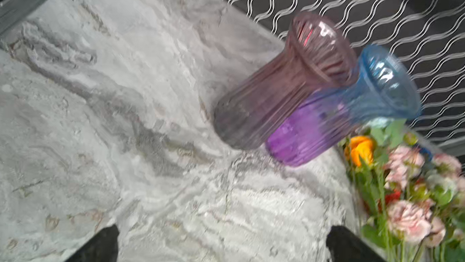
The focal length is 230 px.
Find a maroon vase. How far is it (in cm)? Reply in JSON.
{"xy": [328, 53], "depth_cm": 28.1}
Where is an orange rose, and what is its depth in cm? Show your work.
Pixel: (360, 147)
Edge pixels: (359, 136), (359, 166)
Size in pixels = 166 − 136 = 30 px
True size ≈ 6.4 cm
Distance from the camera = focal length × true size / size in pixels = 230 × 6.4 / 30 = 49.1 cm
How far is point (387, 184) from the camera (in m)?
0.489
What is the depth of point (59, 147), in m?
0.287
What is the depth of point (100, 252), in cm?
8.5
